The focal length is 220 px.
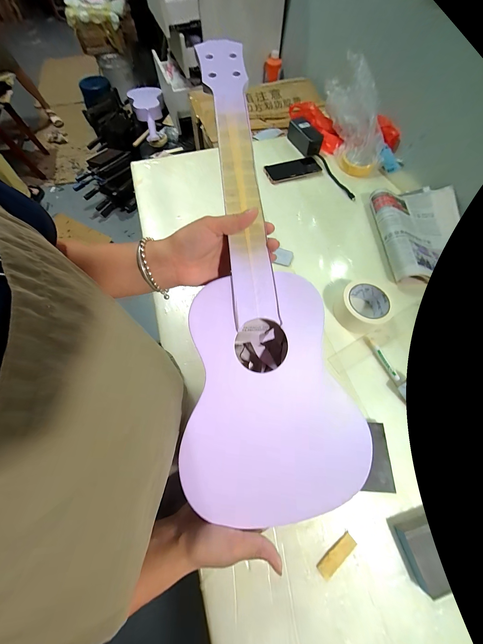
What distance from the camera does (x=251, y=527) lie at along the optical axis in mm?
235

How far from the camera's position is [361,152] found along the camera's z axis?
0.623 m

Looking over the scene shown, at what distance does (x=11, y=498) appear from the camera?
9.6 cm

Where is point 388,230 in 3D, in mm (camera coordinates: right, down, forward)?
(341, -213, 522)

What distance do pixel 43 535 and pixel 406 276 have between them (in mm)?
616

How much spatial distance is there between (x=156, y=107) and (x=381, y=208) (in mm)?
1594

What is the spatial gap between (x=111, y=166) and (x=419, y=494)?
2.121m

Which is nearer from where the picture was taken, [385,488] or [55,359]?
[55,359]

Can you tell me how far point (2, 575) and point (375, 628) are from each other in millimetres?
454

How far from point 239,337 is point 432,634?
46.2 centimetres

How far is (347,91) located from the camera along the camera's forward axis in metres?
0.614

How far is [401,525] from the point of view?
33.2cm

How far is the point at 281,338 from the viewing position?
0.926ft

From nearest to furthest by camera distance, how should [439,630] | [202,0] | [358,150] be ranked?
[439,630] → [358,150] → [202,0]

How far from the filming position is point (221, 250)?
262 mm

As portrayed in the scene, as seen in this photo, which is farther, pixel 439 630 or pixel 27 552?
pixel 439 630

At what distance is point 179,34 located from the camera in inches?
42.18

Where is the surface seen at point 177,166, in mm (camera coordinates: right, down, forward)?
(-199, -481, 697)

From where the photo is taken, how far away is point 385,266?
526 millimetres

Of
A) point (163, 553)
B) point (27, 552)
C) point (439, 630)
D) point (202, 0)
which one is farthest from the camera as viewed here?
point (202, 0)

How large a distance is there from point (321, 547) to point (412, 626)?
137mm

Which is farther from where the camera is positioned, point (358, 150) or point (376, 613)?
point (358, 150)

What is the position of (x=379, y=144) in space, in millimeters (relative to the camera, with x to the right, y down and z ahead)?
(387, -496, 629)
